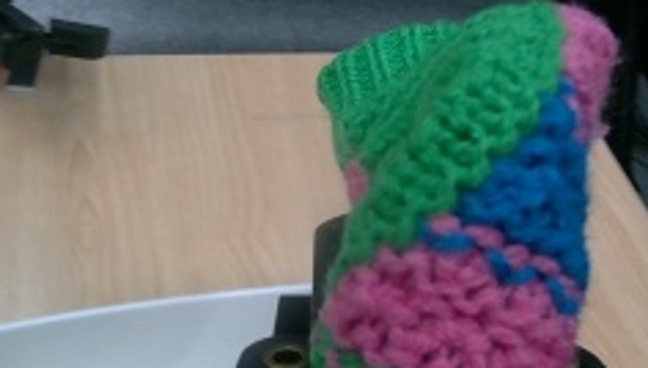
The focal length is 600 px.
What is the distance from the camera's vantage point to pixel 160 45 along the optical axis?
1.462 meters

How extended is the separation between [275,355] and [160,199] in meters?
0.390

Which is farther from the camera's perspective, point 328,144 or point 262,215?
point 328,144

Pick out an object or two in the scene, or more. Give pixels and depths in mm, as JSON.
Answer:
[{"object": "bin", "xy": [20, 350], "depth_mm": 285}, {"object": "sock", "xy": [459, 281], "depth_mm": 63}]

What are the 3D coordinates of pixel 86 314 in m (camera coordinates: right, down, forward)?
(-0.113, 0.062, 0.280)

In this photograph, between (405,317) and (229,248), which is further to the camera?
(229,248)

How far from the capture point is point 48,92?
496 millimetres

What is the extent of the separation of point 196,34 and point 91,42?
3.699 feet

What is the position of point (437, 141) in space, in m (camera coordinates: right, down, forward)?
(0.013, -0.005, 0.068)

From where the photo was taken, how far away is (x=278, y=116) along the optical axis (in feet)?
1.738

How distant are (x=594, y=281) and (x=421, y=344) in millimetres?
480

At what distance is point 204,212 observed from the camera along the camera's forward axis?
0.452 m

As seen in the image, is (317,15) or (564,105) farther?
(317,15)

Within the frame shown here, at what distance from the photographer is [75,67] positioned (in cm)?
51.8

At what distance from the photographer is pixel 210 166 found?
48.1cm

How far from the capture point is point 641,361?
1.467 feet

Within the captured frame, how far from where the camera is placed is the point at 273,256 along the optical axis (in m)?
0.440

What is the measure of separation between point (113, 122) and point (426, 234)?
46.4 centimetres
